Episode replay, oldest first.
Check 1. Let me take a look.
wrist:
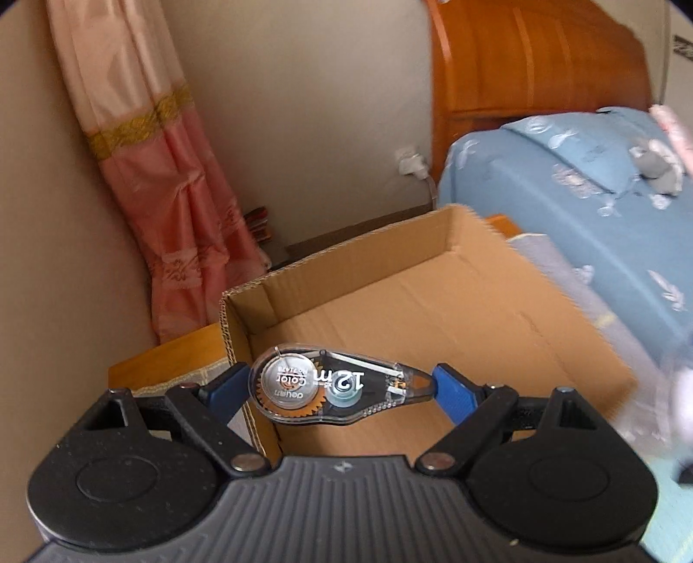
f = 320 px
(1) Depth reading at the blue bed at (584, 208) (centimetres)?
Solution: 58.2
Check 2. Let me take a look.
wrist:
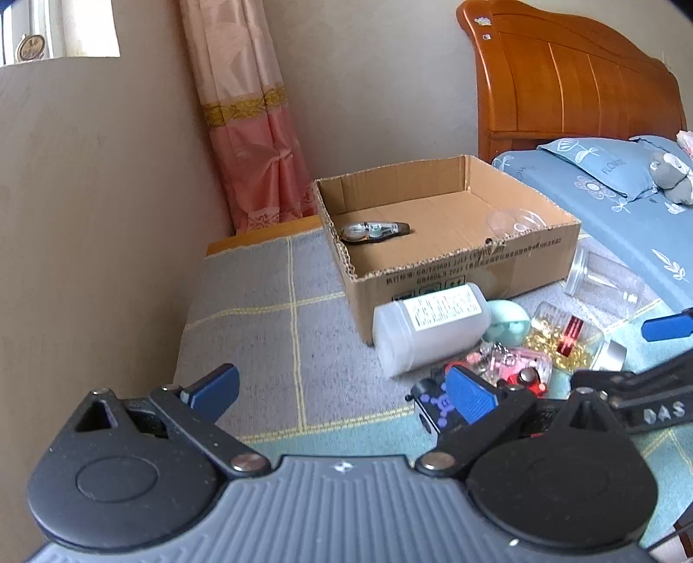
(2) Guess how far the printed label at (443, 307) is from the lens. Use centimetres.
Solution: 22.6
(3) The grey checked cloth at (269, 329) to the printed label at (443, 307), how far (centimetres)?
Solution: 17.7
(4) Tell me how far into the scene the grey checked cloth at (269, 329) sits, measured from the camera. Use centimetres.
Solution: 32.0
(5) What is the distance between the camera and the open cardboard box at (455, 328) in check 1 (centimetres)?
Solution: 28.4
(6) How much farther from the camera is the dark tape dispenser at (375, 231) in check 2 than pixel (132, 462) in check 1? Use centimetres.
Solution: 33.9
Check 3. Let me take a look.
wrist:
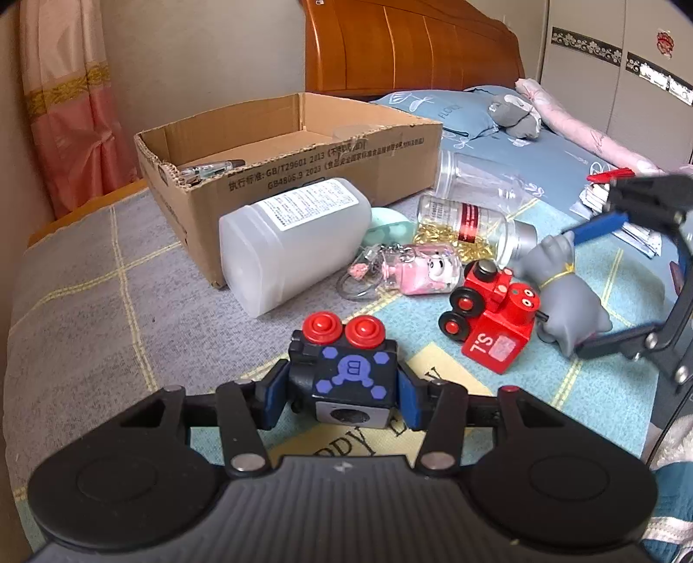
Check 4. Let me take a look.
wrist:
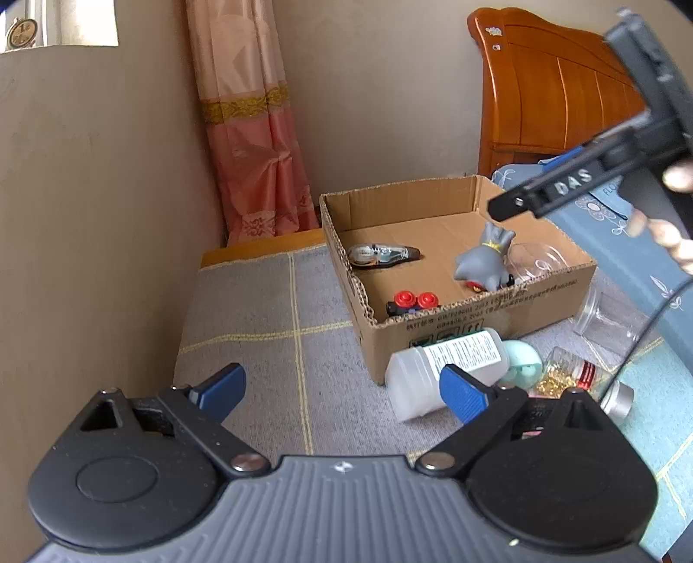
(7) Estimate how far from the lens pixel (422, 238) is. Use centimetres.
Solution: 42.1
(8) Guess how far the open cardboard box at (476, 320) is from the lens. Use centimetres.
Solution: 24.6
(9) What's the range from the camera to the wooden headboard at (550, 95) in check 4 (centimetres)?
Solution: 85.2
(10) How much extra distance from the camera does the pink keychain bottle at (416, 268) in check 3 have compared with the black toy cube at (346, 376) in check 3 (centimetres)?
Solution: 6.0
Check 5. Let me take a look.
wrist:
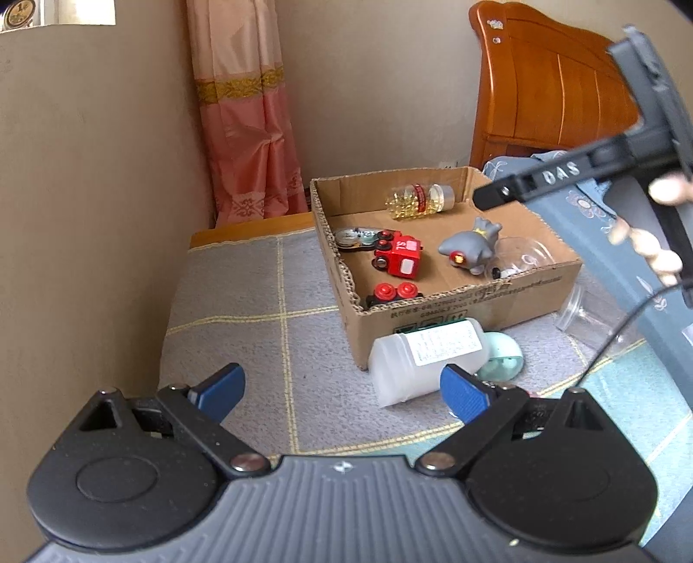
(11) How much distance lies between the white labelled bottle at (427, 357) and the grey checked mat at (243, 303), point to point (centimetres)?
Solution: 21.1
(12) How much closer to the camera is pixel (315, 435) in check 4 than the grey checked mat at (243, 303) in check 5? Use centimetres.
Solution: 10.1
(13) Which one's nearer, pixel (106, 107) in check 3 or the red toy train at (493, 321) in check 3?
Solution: red toy train at (493, 321) in check 3
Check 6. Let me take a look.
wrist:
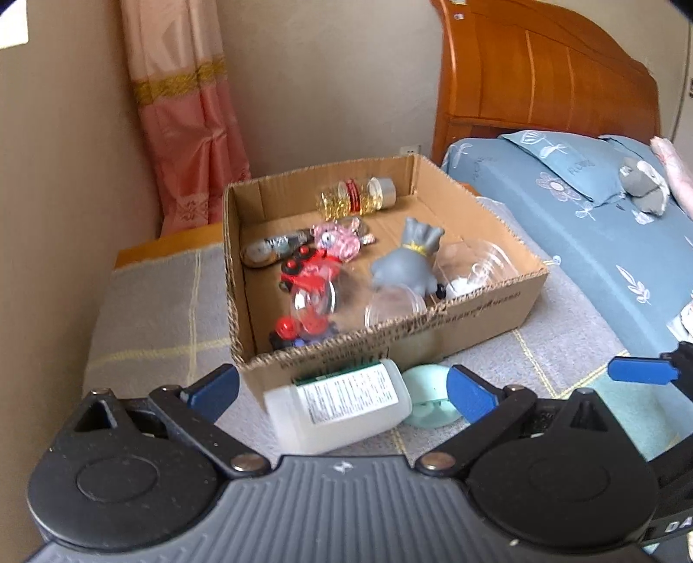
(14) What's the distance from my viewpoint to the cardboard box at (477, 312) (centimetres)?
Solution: 22.6
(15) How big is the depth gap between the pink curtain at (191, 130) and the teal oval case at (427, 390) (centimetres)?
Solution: 39.3
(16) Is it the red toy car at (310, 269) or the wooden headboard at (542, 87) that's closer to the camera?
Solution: red toy car
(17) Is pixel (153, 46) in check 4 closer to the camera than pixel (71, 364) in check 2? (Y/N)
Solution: N
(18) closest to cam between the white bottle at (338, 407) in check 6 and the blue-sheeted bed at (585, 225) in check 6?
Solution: white bottle
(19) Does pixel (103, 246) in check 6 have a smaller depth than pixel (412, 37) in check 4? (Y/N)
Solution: Y
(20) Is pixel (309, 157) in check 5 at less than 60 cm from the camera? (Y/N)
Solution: N
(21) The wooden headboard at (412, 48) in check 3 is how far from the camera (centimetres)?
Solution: 107.0
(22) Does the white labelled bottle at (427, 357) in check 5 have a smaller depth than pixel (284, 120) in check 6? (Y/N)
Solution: Y
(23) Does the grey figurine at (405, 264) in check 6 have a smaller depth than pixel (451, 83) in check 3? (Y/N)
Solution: Y
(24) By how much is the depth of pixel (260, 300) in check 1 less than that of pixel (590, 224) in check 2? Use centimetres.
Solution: 33.8
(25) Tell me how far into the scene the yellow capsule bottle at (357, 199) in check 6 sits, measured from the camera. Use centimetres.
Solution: 36.3
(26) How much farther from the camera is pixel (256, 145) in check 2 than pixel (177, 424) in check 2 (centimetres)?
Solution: 67.3
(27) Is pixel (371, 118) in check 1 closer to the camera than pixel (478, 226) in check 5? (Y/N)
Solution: N
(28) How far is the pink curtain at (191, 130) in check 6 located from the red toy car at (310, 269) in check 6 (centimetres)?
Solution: 58.6
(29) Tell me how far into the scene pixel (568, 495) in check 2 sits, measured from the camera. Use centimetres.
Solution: 3.9
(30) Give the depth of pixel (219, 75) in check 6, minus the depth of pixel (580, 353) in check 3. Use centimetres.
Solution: 45.4
